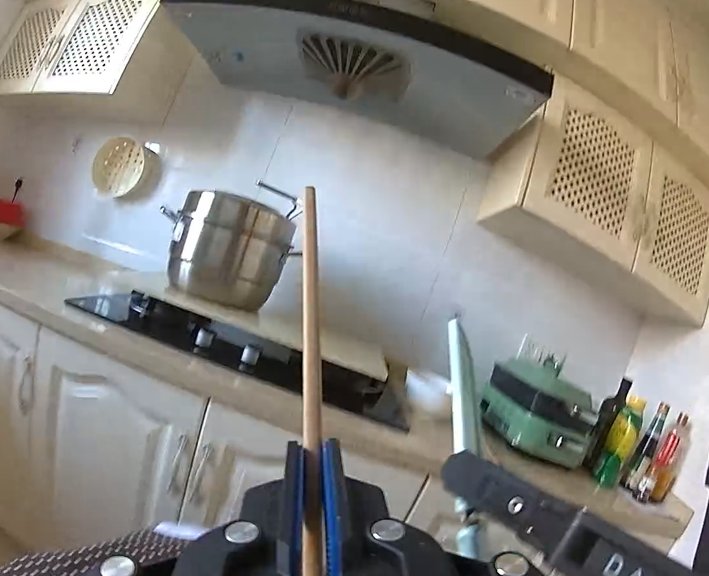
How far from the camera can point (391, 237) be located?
47.73 inches

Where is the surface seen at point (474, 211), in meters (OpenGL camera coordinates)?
(0.381, 0.249, -1.213)

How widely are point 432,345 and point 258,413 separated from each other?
2.331ft

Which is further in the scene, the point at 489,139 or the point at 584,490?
the point at 489,139

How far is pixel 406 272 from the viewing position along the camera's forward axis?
1214 millimetres

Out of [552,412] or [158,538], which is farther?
[552,412]

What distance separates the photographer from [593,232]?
90.3 centimetres

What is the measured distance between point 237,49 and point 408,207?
0.692m

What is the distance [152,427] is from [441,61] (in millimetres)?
953

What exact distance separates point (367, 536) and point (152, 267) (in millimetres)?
1338

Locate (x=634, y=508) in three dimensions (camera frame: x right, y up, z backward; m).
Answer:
(0.713, -0.487, -0.689)

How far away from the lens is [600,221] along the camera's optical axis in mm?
903

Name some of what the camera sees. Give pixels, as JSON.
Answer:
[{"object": "wooden chopstick", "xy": [310, 334]}]

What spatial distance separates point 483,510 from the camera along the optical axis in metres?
0.128

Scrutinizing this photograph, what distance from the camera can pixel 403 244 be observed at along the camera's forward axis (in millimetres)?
1213

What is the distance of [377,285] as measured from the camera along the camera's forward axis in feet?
3.980

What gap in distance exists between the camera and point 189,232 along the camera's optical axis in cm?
83.9

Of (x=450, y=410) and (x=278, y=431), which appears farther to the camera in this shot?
(x=450, y=410)
